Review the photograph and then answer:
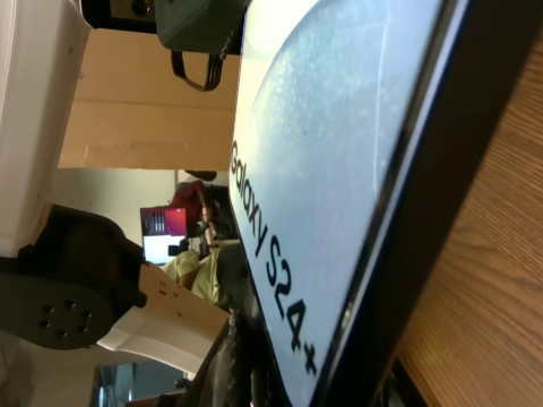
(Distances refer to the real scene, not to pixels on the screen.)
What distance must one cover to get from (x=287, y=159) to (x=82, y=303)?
233mm

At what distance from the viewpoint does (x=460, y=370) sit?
0.349m

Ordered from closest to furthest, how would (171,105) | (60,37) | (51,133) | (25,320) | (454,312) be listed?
(60,37) → (51,133) → (25,320) → (454,312) → (171,105)

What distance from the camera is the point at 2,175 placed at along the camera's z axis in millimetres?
212

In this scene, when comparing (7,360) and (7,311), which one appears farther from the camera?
(7,360)

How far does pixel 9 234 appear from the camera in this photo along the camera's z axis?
22.7 centimetres

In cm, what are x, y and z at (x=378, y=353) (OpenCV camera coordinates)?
(1.6, 2.2, 5.4)

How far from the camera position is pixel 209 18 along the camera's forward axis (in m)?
0.101

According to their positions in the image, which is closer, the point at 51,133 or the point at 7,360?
the point at 51,133

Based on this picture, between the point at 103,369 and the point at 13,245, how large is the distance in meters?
3.523

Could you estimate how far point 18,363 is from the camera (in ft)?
11.084

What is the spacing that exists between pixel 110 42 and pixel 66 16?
642mm

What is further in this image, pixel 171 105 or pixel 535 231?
pixel 171 105

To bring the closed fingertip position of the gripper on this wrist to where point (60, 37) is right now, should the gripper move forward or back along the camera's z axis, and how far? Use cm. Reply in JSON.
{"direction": "forward", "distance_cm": 9.7}

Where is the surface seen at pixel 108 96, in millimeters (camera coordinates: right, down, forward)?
(-352, -230, 784)

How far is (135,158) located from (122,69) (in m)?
0.192

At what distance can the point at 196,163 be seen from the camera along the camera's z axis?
0.841 meters

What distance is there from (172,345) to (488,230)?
0.289 metres

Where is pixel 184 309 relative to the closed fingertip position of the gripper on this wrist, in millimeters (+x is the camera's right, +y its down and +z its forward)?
(-74, 57, 222)

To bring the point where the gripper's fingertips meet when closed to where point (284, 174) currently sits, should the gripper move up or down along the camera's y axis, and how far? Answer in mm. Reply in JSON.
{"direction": "up", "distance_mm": 40}

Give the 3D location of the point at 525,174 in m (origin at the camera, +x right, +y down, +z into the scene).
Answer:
(0.197, -0.022, 0.283)

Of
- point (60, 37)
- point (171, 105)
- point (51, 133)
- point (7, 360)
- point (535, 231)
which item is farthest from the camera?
point (7, 360)

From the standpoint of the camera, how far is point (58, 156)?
9.41 inches

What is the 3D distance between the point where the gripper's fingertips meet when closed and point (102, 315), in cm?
20.5

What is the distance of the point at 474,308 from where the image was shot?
0.333 metres

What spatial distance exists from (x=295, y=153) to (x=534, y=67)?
0.973 ft

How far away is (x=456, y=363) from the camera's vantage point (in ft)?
1.166
